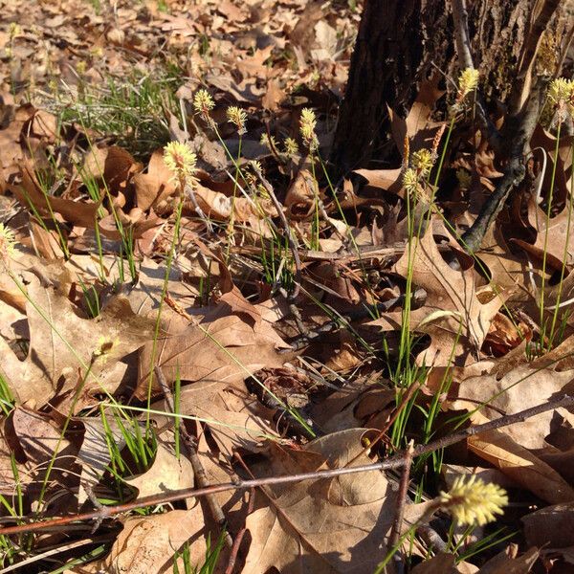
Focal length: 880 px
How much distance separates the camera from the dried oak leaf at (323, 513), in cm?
46.7 cm
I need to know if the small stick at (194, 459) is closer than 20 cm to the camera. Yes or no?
No
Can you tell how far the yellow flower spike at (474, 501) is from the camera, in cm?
34.8 cm
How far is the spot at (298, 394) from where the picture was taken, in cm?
56.7 cm
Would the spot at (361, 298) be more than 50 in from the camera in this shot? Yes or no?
No
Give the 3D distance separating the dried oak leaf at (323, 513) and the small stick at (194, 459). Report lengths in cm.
8.2 cm
